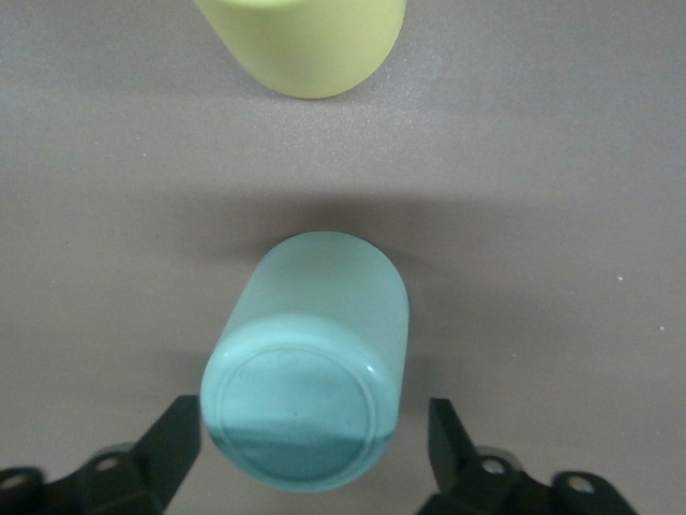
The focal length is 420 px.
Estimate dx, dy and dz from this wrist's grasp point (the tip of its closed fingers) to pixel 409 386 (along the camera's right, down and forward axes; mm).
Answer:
(42, 2, 36)

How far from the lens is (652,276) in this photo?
181mm

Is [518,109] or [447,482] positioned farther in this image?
[518,109]

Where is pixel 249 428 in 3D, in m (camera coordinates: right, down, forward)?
(-0.027, 0.047, 0.114)

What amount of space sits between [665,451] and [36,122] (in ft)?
1.082

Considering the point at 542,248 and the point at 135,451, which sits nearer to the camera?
the point at 135,451

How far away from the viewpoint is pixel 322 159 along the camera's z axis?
7.00 inches

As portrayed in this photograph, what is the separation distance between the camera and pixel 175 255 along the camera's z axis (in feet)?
0.628

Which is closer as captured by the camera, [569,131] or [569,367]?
[569,131]

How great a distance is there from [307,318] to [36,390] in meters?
0.187

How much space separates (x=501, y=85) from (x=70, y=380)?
24.6 centimetres

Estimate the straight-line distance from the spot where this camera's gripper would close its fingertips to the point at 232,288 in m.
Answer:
0.069

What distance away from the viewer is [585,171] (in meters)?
0.173

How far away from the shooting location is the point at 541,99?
168 millimetres

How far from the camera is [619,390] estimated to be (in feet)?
0.639

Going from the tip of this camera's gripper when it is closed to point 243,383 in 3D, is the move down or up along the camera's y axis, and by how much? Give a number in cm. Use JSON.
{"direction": "up", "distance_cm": 2.6}

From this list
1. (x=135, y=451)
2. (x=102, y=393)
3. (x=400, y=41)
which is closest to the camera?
(x=135, y=451)

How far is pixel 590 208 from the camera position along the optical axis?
0.176 meters

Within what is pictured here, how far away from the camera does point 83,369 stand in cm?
20.8

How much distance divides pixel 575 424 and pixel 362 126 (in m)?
0.173

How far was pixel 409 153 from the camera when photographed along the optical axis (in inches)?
6.91

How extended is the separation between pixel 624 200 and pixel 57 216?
0.828 ft

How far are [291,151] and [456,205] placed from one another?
0.075 metres

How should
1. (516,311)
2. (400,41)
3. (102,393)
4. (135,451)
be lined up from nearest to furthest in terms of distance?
1. (135,451)
2. (400,41)
3. (516,311)
4. (102,393)

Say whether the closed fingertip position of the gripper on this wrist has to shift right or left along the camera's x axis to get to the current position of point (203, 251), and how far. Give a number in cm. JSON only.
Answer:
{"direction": "left", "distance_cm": 5.5}

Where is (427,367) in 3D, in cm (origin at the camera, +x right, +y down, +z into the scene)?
(3.9, 5.2, 19.7)

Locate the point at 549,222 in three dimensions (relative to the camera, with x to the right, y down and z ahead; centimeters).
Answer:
(8.8, -1.6, 17.9)
